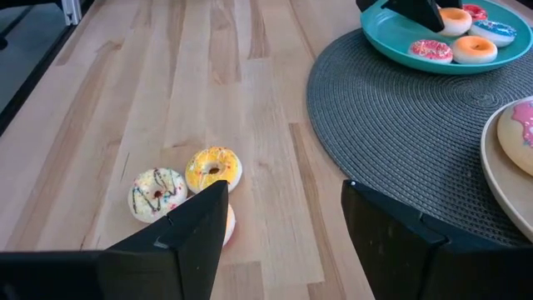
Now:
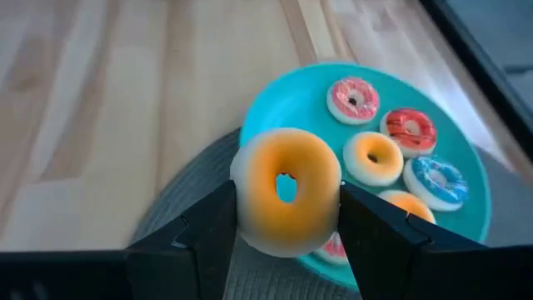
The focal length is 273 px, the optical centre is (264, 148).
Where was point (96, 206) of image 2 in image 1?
[283, 65]
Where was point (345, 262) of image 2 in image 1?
[441, 63]
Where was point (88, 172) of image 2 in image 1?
[273, 54]
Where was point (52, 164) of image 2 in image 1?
[251, 53]
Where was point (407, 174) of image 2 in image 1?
[471, 30]
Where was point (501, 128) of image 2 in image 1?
out of view
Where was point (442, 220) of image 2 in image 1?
[502, 51]
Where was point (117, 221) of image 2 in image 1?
[298, 69]
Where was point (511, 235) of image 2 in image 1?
out of view
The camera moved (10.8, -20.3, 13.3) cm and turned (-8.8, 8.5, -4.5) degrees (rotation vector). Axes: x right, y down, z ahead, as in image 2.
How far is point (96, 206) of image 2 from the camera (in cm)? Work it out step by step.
Same point in image 1: (283, 65)
Lens distortion: small
Without the rotation = (283, 65) rotated by (8.8, -8.5, 4.5) degrees = (251, 17)
Parallax in y = 17 - 206 = -189 px
Pixels from centre = 17 - 148 = -131 px
Depth = (focal length * move down - pixels from centre * move ahead) / parallax = (273 * (-20.3) - (-131) * 13.3) / (-189) = (-5541.9 - (-1742.3)) / (-189) = -3799.6 / (-189) = 20.1 cm
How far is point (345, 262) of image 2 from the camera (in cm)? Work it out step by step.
Same point in image 1: (441, 63)
Lens distortion: small
Without the rotation = (441, 63) rotated by (8.8, -8.5, 4.5) degrees = (403, 36)
Parallax in y = 36 - 262 = -226 px
Pixels from centre = 36 - 148 = -112 px
Depth = (focal length * move down - pixels from centre * move ahead) / parallax = (273 * (-20.3) - (-112) * 13.3) / (-226) = (-5541.9 - (-1489.6)) / (-226) = -4052.3 / (-226) = 17.9 cm
